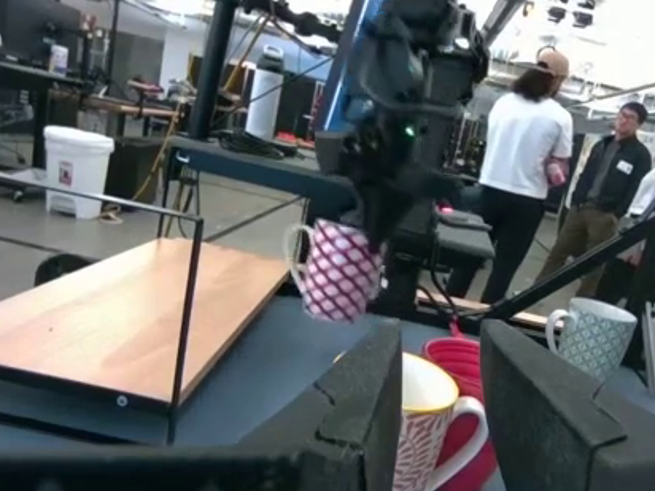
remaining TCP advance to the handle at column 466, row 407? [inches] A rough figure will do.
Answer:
8 inches
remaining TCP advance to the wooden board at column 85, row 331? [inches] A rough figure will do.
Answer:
11 inches
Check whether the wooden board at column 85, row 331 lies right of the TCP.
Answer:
No
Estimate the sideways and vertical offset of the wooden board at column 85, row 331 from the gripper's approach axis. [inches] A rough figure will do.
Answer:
Left 11 inches; down 6 inches
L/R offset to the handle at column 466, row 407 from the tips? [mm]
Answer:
Right 37 millimetres
